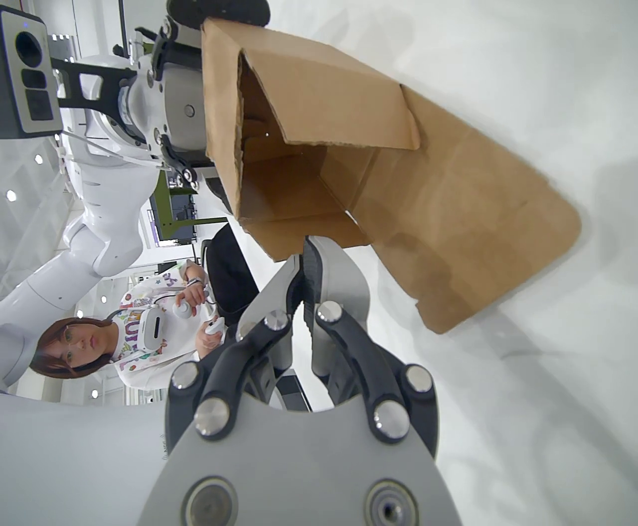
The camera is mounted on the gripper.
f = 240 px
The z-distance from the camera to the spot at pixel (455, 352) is 12 centimetres.
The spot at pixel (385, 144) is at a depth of 11 centimetres.
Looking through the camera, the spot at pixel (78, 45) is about 404 centimetres away.
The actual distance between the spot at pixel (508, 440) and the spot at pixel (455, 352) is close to 4 centimetres.
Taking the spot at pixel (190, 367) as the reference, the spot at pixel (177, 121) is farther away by 9 centimetres.
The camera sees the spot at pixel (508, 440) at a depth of 10 centimetres.
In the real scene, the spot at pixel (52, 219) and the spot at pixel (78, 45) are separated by 362 centimetres, point to point.
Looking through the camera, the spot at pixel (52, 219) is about 486 centimetres away.
